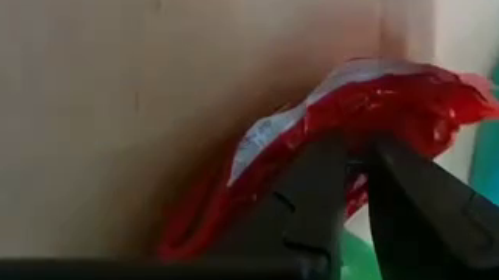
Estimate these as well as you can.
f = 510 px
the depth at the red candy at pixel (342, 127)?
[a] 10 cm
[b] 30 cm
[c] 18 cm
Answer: a
